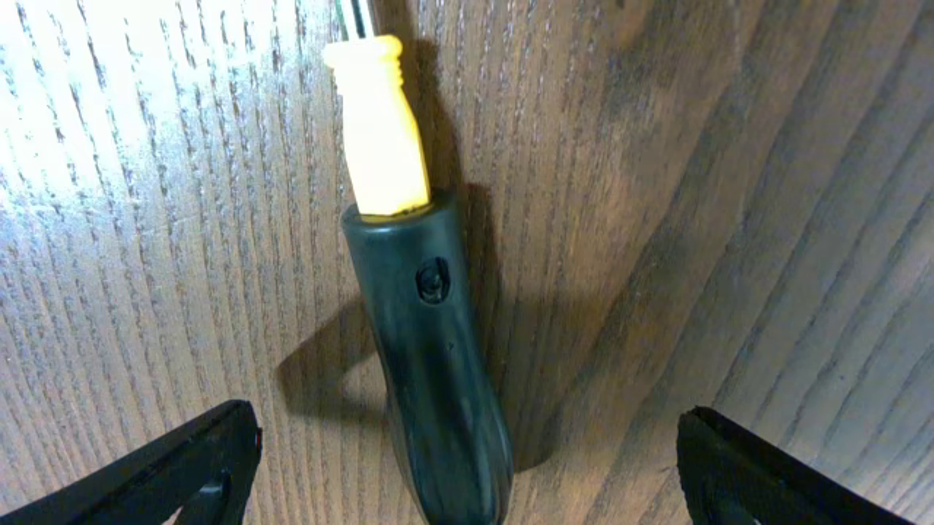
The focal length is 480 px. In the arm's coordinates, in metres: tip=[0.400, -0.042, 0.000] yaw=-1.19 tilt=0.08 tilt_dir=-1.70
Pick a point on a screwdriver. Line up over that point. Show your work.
Screwdriver: at (400, 225)
Going straight down, the gripper lands at: (466, 430)
Offset right in the image ≈ -0.010 m
Offset up in the image ≈ 0.047 m
Image right, in the arm's axes = (cos(yaw), sin(yaw)) = (cos(-1.19), sin(-1.19)) = (0.372, -0.928)
Image up, in the arm's axes = (-sin(yaw), cos(yaw)) = (0.928, 0.372)
Move = offset right × image right + offset up × image up = -0.010 × (0.372, -0.928) + 0.047 × (0.928, 0.372) = (0.040, 0.027) m
Goal = tip + move = (0.400, -0.042) + (0.040, 0.027) = (0.440, -0.015) m
Distance to move = √(0.040² + 0.027²) = 0.048 m
Lined up before the move (within 0.02 m)? 0.048 ≥ 0.02, so no
